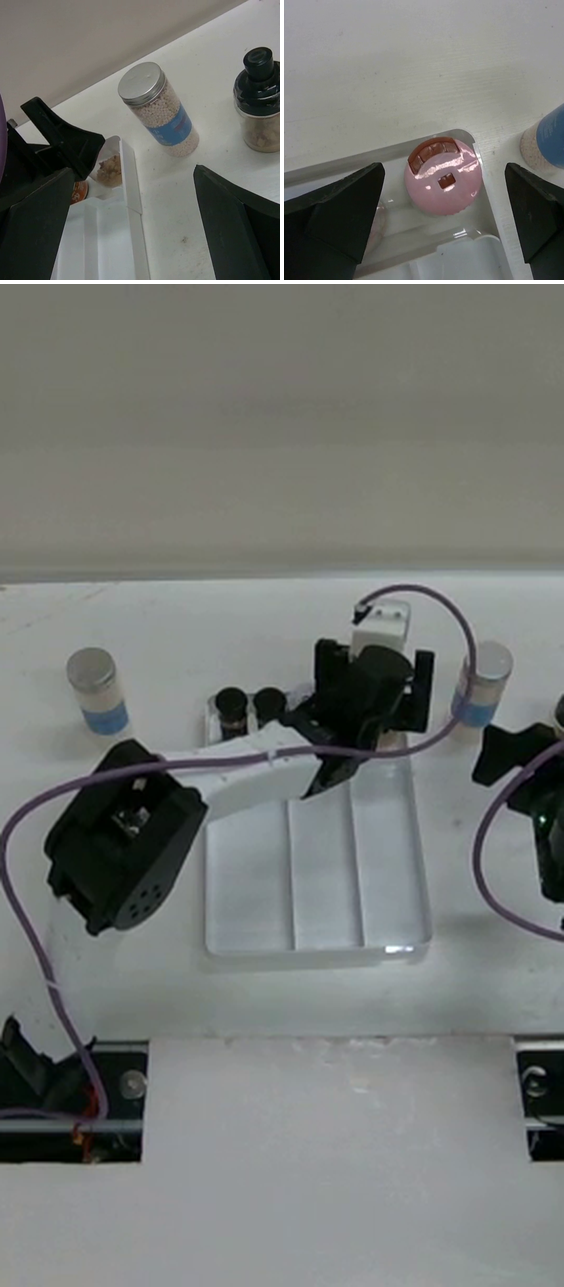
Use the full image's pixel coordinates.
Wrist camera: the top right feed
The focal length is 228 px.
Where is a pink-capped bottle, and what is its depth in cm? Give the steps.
Pixel: (443, 182)
Opposite edges: (408, 193), (477, 158)
Span in the image = sqrt((477 - 408)^2 + (193 - 158)^2) = 77 px
True span ≈ 4.6 cm
Depth = focal length * true span / span in the image = 228 * 4.6 / 77 = 13.6 cm
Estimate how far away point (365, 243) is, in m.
0.123
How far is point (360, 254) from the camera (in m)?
0.115
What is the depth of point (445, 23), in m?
0.293
